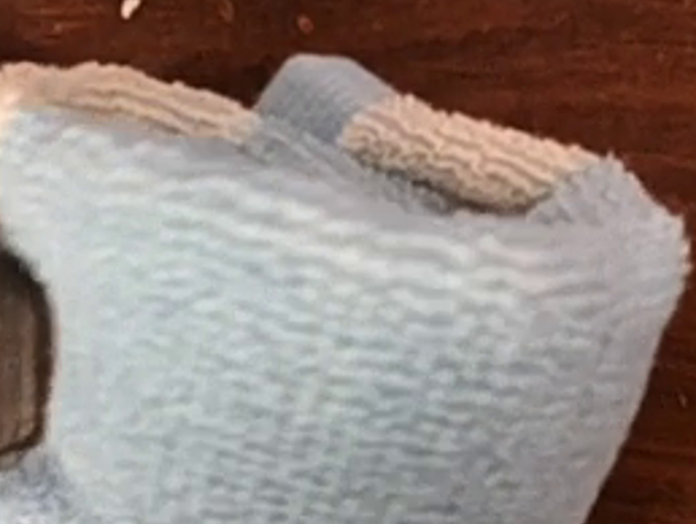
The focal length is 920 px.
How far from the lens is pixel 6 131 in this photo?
78 mm

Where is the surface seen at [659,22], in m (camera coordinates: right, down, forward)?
(0.034, -0.026, 0.094)

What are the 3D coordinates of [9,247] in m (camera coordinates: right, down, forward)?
(-0.031, -0.002, 0.081)

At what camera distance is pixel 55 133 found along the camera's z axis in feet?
0.25

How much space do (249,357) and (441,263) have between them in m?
0.02

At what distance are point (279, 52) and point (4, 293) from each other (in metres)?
0.05

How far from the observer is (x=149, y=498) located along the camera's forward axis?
0.08m

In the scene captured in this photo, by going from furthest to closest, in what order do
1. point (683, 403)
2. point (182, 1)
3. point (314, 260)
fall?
point (182, 1), point (683, 403), point (314, 260)

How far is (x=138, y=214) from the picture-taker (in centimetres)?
7.2

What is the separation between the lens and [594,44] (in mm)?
96

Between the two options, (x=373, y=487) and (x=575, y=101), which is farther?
(x=575, y=101)

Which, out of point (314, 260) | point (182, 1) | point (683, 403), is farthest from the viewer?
point (182, 1)

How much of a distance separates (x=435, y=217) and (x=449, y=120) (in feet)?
0.09

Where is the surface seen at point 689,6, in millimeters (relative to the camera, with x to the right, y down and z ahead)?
(36, -28, 92)

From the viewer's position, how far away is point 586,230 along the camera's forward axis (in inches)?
2.77

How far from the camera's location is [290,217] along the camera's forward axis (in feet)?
0.22

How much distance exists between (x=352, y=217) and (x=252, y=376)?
15 mm

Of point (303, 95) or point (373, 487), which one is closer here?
point (373, 487)

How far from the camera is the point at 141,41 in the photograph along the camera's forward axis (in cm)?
12.1

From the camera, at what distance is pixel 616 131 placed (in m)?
0.10

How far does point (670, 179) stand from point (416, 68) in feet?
0.10

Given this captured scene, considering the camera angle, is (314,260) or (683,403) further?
(683,403)
